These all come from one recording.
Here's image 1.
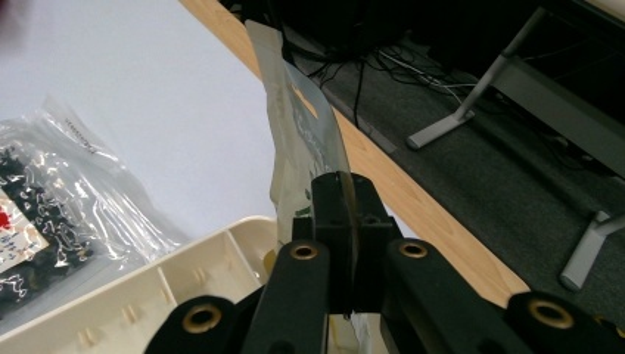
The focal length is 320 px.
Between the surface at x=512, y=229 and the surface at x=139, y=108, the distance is 143.4 cm.
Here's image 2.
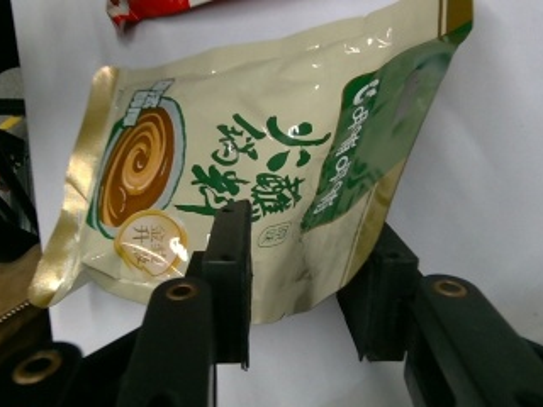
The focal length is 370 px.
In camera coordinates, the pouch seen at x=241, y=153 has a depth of 15.3 cm.
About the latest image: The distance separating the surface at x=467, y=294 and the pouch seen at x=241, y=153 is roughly 10.5 cm.
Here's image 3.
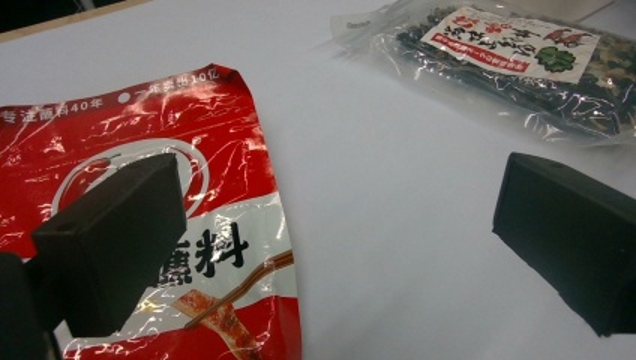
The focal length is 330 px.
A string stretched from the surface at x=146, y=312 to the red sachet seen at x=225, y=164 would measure 8.5 cm.
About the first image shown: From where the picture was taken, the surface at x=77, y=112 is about 32.1 cm away.
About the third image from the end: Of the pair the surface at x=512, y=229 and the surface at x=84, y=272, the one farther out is the surface at x=512, y=229.
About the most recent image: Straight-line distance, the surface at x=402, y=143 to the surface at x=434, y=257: 8.5 cm.
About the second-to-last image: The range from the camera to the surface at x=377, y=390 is 11.8 cm.
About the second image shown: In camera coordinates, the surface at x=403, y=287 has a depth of 7.5 cm.
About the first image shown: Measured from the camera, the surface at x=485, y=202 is 137.0 cm away.
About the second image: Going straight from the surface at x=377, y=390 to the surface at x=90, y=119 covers 17.4 cm.
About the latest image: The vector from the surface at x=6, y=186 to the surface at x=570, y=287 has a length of 25.6 cm.
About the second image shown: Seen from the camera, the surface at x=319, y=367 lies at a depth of 12.6 cm.
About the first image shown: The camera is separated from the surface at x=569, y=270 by 119.7 cm.
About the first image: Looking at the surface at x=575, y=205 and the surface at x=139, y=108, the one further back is the surface at x=575, y=205.
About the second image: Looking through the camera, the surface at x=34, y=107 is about 23.1 cm away.
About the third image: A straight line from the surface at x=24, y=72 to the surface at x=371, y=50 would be 29.6 cm long.
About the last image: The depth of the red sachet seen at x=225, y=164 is 18.8 cm.
